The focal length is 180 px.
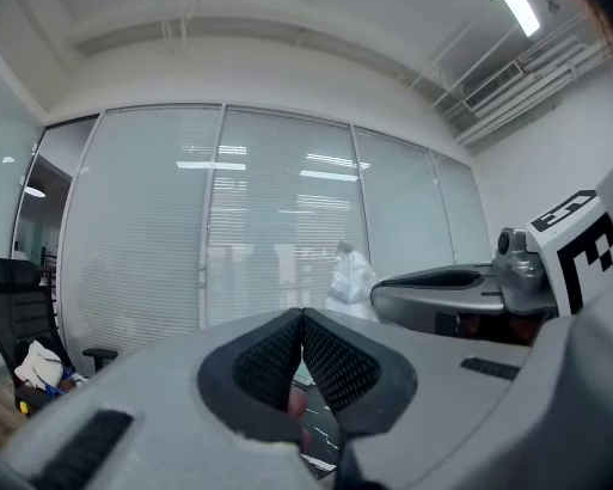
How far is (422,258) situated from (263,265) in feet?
4.222

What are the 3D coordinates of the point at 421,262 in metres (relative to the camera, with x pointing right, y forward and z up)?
(0.966, 1.395, -0.165)

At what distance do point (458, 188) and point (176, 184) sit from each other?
2738mm

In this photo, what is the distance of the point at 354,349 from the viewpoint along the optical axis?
0.067m

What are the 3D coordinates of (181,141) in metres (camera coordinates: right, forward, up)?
(-0.849, 0.933, 0.678)

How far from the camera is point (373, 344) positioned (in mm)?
65

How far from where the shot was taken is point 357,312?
154mm

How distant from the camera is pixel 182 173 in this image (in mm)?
928

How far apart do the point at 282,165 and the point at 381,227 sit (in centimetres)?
85.6

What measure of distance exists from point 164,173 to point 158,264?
56.6cm

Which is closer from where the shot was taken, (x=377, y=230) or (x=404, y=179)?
(x=377, y=230)

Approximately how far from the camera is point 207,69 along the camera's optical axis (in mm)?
1003

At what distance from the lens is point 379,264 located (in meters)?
1.266

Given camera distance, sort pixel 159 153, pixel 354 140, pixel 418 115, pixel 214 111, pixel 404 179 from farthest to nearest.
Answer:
pixel 418 115 > pixel 404 179 > pixel 354 140 > pixel 214 111 > pixel 159 153

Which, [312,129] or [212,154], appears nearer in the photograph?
[212,154]

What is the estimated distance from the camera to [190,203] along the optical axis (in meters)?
0.935

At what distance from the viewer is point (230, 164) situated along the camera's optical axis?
3.372 ft

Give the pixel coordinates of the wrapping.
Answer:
(350, 274)
